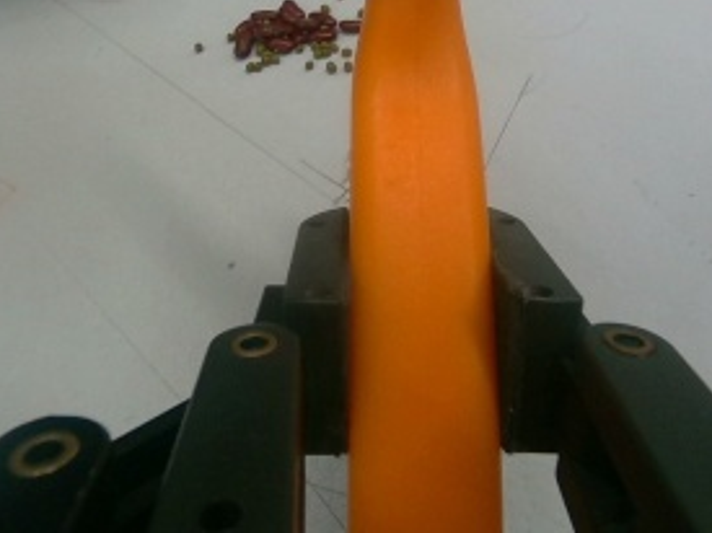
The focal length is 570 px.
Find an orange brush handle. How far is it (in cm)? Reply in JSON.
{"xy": [423, 386], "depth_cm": 7.9}
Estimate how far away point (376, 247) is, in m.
0.087
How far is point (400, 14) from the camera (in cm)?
10.2
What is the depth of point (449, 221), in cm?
8.8
